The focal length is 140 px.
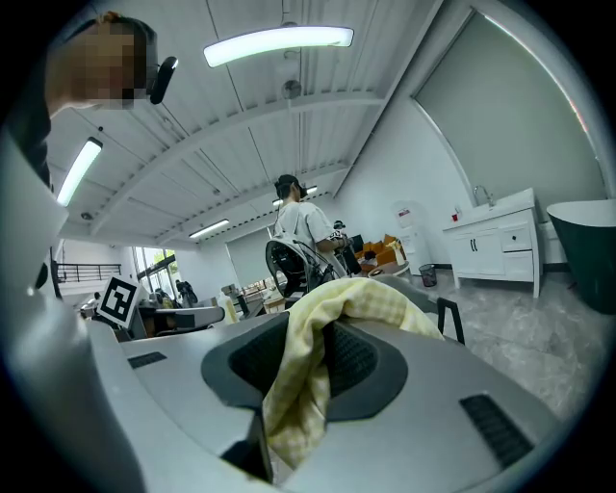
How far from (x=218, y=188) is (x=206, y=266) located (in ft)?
10.804

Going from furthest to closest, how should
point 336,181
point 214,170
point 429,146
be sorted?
point 336,181 > point 214,170 > point 429,146

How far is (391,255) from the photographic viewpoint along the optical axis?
2.578 m

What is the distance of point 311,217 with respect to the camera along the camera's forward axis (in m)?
0.918

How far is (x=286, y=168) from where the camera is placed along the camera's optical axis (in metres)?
2.875

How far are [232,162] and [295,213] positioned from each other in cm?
198.8

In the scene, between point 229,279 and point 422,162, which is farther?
point 229,279

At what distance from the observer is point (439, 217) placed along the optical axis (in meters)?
1.710

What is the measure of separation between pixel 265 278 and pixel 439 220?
4.789m

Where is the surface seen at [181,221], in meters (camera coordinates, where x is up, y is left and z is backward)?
(0.561, 3.184, -2.960)

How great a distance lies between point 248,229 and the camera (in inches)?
186.81

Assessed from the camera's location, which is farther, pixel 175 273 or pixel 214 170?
pixel 175 273

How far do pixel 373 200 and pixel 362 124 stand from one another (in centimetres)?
164.8

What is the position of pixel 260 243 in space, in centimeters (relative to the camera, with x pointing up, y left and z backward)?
(3.7, 161.1, -477.5)

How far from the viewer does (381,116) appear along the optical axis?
6.139 feet

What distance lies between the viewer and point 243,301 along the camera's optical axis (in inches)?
46.77

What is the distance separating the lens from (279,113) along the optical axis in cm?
133.5

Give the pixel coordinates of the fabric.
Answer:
(361, 299)
